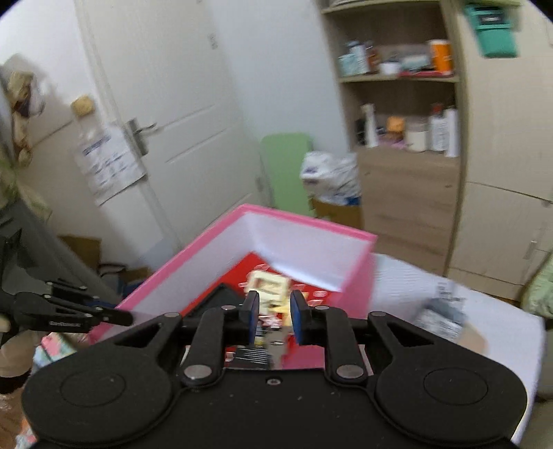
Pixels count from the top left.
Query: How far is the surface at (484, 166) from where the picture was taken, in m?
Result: 0.66 metres from the camera.
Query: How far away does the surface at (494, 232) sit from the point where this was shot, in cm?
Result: Roughly 76 centimetres.
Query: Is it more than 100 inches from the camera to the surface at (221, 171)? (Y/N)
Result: N.
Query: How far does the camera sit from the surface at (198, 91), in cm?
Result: I'd say 133 centimetres.
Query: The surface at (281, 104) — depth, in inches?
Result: 57 inches, roughly.
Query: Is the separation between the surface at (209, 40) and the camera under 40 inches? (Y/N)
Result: N.
